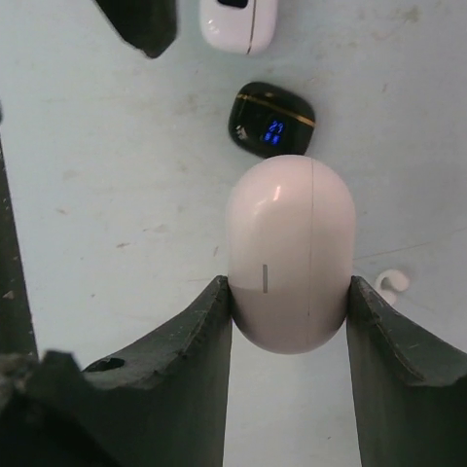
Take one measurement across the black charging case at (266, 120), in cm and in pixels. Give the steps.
Real size ≈ 5.2 cm
Endpoints: (232, 109), (311, 136)
Size in pixels = √((311 - 232)² + (136 - 109)²) = 83 px
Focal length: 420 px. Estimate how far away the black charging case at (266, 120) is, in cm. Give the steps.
Distance = focal length · real size / size in pixels = 420 · 5.2 / 83 = 26.3 cm
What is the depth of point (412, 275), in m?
0.329
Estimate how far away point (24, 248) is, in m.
0.244
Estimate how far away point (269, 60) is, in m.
0.270
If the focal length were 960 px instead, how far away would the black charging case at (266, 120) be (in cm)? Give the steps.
Distance = focal length · real size / size in pixels = 960 · 5.2 / 83 = 60.1 cm
